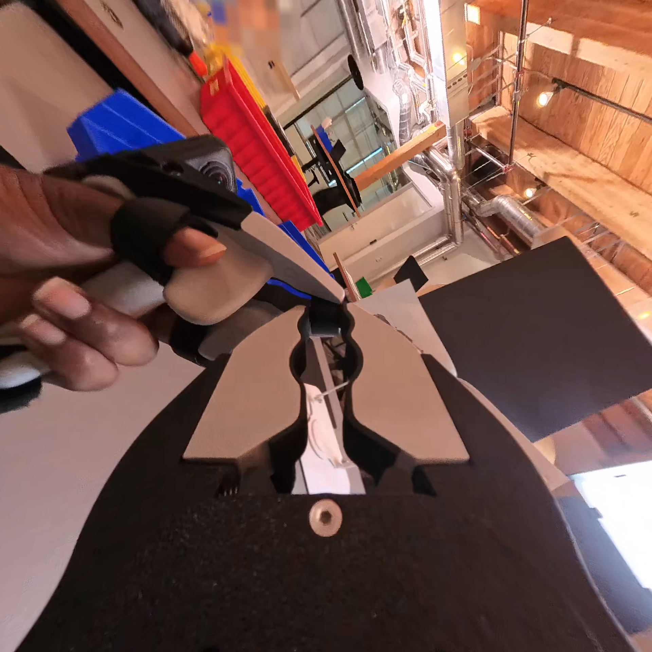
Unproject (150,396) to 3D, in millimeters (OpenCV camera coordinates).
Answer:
(-175, 70, 274)

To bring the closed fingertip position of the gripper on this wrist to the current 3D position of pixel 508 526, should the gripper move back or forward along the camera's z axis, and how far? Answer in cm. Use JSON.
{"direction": "back", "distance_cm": 9.3}

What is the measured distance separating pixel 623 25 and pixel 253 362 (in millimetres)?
3552

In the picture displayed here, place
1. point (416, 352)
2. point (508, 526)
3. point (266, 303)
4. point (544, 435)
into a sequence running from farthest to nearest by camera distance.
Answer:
point (544, 435)
point (266, 303)
point (416, 352)
point (508, 526)

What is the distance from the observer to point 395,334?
10.5 centimetres

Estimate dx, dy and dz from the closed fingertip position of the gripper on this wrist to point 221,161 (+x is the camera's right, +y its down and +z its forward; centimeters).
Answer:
(-7.5, -11.1, 5.3)

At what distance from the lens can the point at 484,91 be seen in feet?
12.123

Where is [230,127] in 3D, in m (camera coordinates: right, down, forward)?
(-0.220, -0.458, 0.630)

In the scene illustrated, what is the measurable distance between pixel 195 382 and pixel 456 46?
14.493ft

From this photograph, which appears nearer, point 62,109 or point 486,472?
point 486,472

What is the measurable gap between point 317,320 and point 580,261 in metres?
0.591

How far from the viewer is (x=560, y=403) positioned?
43.2 centimetres

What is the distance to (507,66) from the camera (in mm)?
3348

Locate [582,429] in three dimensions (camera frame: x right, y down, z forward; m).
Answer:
(4.070, 1.638, 4.334)

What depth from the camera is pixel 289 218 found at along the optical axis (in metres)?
0.850

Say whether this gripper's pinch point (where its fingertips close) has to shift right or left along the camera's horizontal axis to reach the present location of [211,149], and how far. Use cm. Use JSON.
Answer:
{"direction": "left", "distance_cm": 7.9}

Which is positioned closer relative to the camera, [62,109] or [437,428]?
[437,428]

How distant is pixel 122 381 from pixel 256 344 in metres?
0.231

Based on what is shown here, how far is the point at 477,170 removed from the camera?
4.392 meters

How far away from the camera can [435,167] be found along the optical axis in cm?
439.3

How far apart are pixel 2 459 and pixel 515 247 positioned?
5197mm

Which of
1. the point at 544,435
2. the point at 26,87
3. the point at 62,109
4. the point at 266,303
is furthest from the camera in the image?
the point at 544,435

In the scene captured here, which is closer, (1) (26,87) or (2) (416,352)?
(2) (416,352)

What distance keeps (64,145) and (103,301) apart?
35.1 centimetres

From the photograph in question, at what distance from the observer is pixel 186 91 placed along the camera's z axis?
61.7cm

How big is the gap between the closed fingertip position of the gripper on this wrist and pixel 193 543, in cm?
11.0

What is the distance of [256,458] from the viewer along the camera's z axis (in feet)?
0.212
